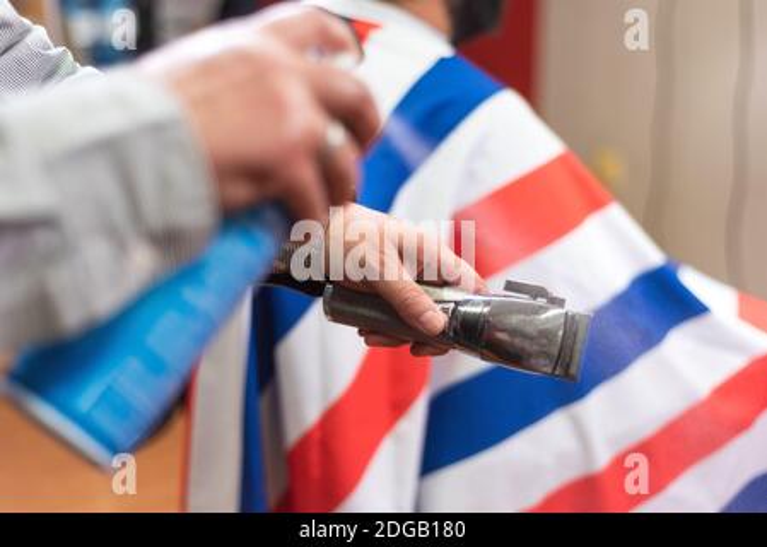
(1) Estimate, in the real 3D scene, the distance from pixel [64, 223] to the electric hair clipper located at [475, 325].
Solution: 0.343 m.
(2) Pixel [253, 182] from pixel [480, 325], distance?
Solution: 0.278 m.
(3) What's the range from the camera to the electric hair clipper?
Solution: 0.881 m.
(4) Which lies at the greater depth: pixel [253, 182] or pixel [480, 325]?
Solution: Pixel [480, 325].
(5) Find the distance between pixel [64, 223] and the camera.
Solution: 0.592 m.
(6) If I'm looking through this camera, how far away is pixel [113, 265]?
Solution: 0.609 m.
